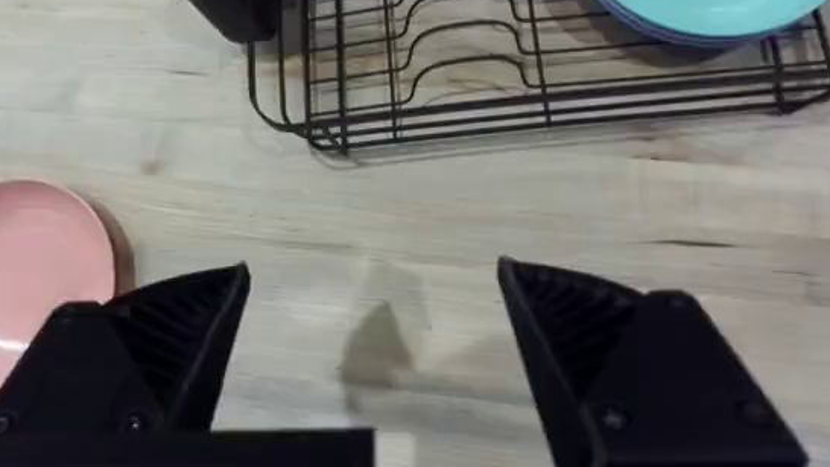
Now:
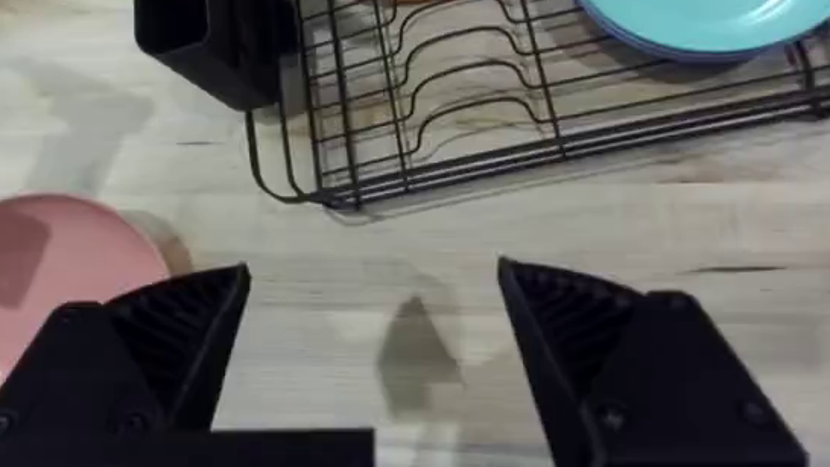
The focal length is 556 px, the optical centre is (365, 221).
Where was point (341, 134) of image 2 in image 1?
[334, 79]
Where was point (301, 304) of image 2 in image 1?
[279, 241]
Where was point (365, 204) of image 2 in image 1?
[352, 149]
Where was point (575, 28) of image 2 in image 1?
[571, 2]
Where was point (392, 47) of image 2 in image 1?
[394, 0]
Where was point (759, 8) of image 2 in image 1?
[746, 0]
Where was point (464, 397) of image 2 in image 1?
[429, 341]
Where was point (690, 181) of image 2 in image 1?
[662, 159]
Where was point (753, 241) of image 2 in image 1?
[711, 219]
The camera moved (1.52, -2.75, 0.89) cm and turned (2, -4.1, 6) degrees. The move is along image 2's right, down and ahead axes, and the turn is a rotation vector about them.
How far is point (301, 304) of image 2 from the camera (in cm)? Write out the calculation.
Match in image 1: (279, 241)
Lens distortion: small
With the camera's turn undone = (279, 241) rotated by (-2, 4.1, -6) degrees = (323, 267)
Disparity in y = 267 − 304 = -37 px
Pixels from centre = 267 − 221 = 46 px
Depth = (focal length × move down − pixels from centre × move ahead) / disparity = (556 × (-2.75) − 46 × 0.89) / (-37) = (-1529 − 40.94) / (-37) = -1569.94 / (-37) = 42.4 cm
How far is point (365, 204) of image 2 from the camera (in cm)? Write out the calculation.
Match in image 1: (352, 149)
Lens distortion: small
With the camera's turn undone = (352, 149) rotated by (-2, 4.1, -6) degrees = (385, 168)
Disparity in y = 168 − 204 = -36 px
Pixels from centre = 168 − 221 = -53 px
Depth = (focal length × move down − pixels from centre × move ahead) / disparity = (556 × (-2.75) − (-53) × 0.89) / (-36) = (-1529 − (-47.17)) / (-36) = -1481.83 / (-36) = 41.2 cm
